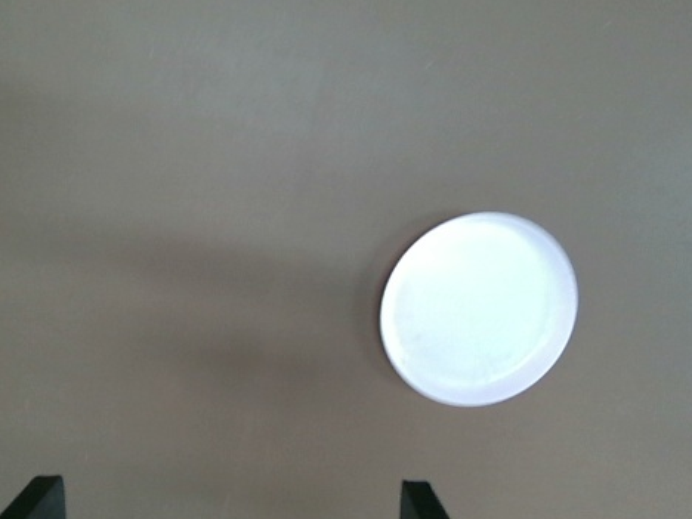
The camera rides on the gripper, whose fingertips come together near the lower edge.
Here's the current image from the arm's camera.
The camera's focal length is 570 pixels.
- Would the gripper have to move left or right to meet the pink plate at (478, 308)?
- right
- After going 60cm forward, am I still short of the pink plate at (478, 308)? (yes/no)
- no
